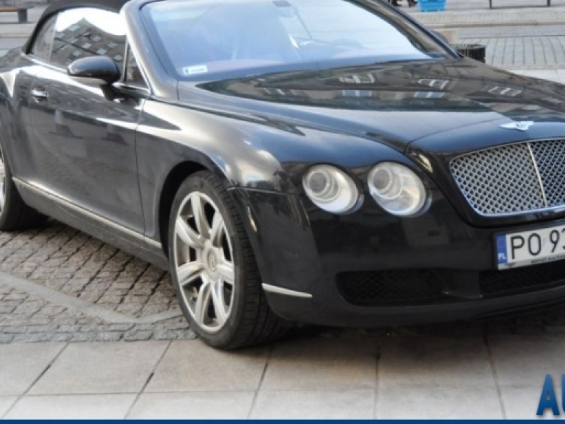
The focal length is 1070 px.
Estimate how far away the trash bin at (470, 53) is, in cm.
1175.8
